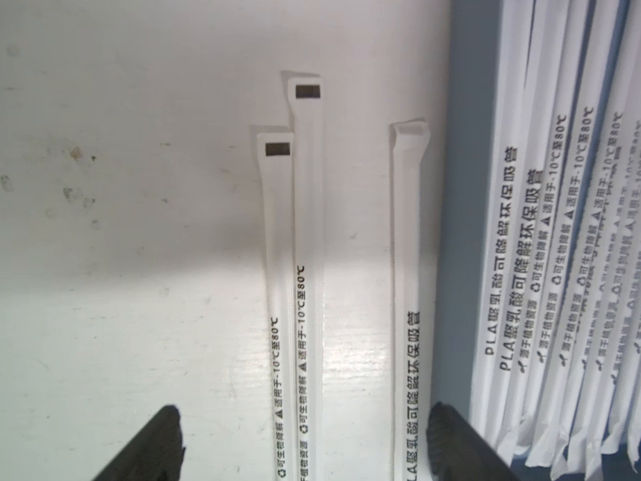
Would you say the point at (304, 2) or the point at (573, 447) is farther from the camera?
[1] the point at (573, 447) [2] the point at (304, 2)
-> [1] the point at (573, 447)
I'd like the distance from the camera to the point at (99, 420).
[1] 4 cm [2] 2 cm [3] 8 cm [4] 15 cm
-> [4] 15 cm
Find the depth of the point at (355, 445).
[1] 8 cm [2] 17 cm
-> [2] 17 cm
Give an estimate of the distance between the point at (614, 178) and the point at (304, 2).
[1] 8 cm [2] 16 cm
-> [2] 16 cm
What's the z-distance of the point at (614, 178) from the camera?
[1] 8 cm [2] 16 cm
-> [2] 16 cm
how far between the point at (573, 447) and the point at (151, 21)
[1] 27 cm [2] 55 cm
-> [1] 27 cm
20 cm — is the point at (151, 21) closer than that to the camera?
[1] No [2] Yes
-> [2] Yes
